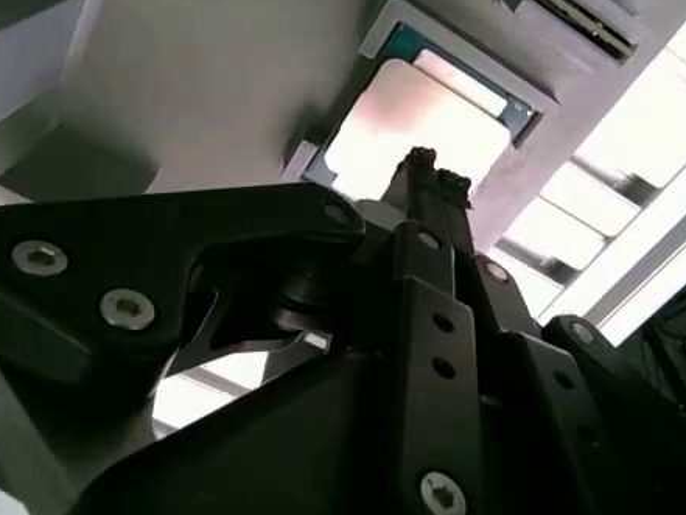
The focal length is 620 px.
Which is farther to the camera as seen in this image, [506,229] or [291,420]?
[506,229]

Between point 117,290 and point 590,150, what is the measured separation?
6.49 inches

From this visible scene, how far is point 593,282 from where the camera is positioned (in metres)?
0.22

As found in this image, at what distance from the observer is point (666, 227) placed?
0.688 feet

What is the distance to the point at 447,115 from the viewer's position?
0.17m

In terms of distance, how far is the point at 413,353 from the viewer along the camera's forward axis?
3.26 inches

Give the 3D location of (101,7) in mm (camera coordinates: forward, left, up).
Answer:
(174, 68, 71)

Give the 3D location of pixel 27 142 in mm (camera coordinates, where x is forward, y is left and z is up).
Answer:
(199, 100, 37)

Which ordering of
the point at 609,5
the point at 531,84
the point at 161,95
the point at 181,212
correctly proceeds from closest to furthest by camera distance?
1. the point at 181,212
2. the point at 609,5
3. the point at 531,84
4. the point at 161,95

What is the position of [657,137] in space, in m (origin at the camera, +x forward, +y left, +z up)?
(0.191, -0.101, 0.038)

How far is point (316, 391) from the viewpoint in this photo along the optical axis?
0.264 feet

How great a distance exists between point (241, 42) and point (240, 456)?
5.45 inches

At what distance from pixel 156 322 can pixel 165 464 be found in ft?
0.06

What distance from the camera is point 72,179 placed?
18.0 centimetres

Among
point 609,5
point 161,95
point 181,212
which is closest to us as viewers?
point 181,212

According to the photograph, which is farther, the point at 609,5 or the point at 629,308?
the point at 629,308

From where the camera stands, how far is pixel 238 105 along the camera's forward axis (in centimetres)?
18.7

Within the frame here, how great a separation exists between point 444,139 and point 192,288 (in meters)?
0.10

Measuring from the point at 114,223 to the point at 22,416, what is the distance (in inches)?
1.12

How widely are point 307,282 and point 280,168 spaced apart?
0.10 metres

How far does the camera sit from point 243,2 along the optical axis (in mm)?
171

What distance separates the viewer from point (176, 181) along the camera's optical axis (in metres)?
0.20

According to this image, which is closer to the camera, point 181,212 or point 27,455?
point 27,455
